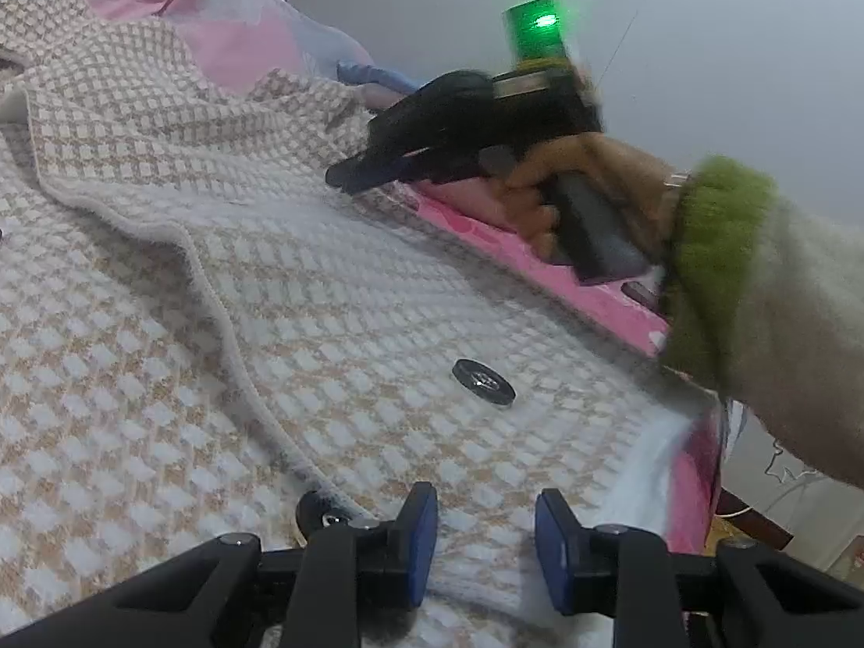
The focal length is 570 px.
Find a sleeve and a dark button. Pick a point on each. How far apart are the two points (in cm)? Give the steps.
Sleeve: pixel (850, 341), depth ≈ 23.7 cm
Dark button: pixel (477, 376), depth ≈ 23.3 cm
Difference in the image plane ≈ 18.1 cm
Depth difference = 23.7 − 23.3 = 0.4 cm
Total distance = √(difference in the image plane² + depth difference²) = √(18.1² + 0.4²) = 18.1 cm
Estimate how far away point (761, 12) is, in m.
1.218
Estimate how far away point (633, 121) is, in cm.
140.0
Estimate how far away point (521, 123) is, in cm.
32.9
